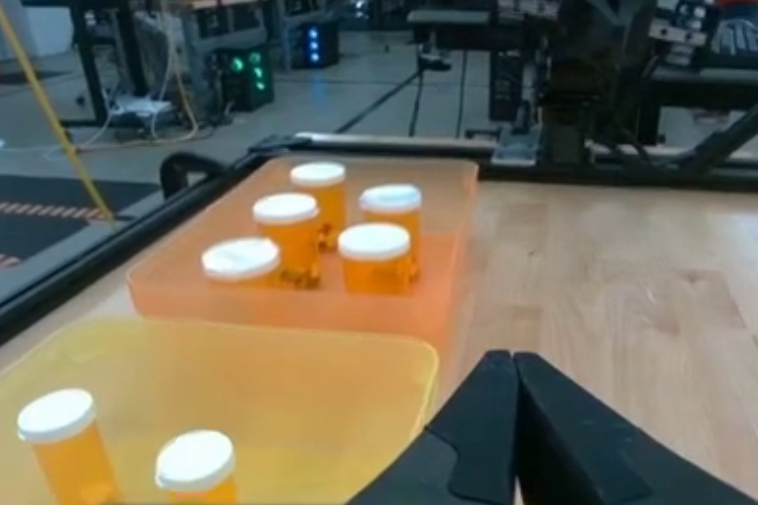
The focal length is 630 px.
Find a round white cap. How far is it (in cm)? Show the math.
Position in the image: (56, 415)
Opposite edges: (18, 416), (93, 416)
Size in the image = 93 - 18 = 75 px
Real size: about 2.9 cm
Depth = focal length * real size / size in the image = 630 * 2.9 / 75 = 24.4 cm
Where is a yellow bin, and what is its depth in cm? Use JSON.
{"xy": [313, 396], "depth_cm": 31.3}
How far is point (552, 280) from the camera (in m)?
0.49
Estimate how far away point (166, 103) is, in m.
4.04
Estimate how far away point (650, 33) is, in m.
0.51
